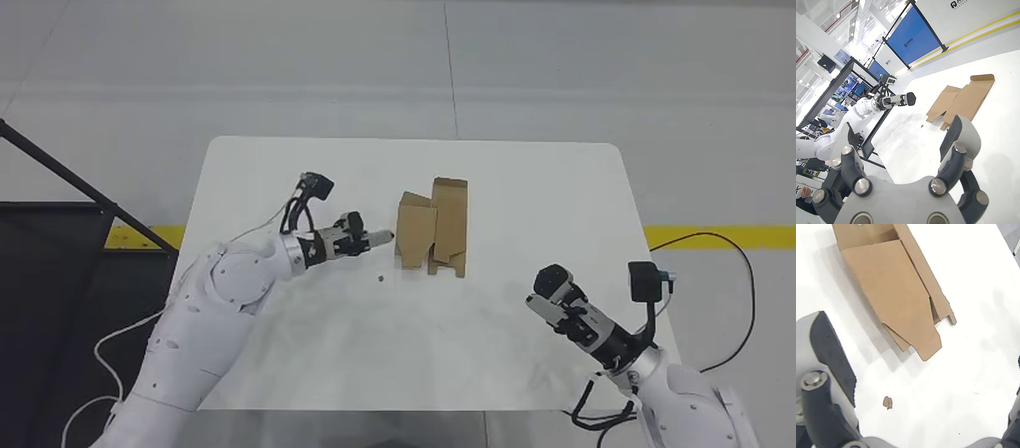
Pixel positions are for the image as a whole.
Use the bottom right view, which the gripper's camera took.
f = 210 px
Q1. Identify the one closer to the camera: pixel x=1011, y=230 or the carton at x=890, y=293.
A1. Looks like the carton at x=890, y=293.

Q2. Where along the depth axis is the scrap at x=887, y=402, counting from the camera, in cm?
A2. That's 22.7cm.

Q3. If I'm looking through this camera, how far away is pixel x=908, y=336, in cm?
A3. 22.2cm from the camera.

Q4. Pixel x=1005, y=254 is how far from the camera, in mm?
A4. About 539mm from the camera.

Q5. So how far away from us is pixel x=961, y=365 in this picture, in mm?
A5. 315mm, roughly.

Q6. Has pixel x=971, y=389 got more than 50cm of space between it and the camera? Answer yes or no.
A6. No

